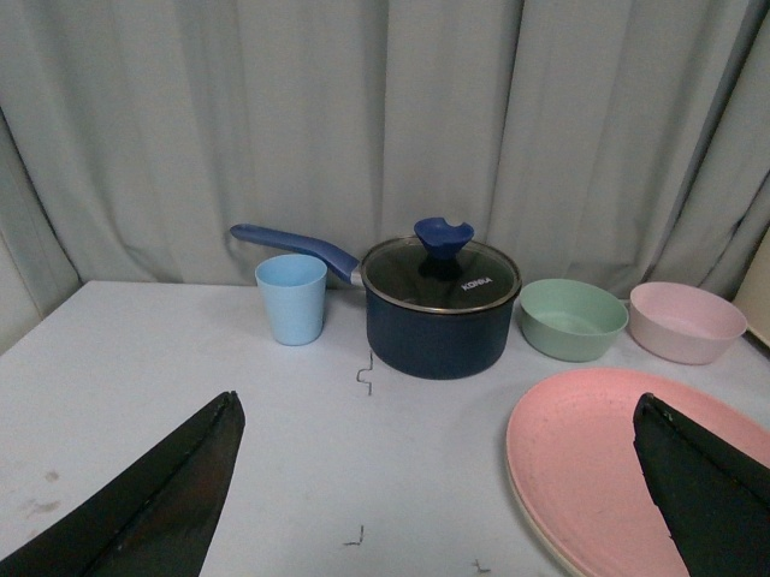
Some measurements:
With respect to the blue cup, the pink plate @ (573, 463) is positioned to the right in the frame.
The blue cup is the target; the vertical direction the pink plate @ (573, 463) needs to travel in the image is up.
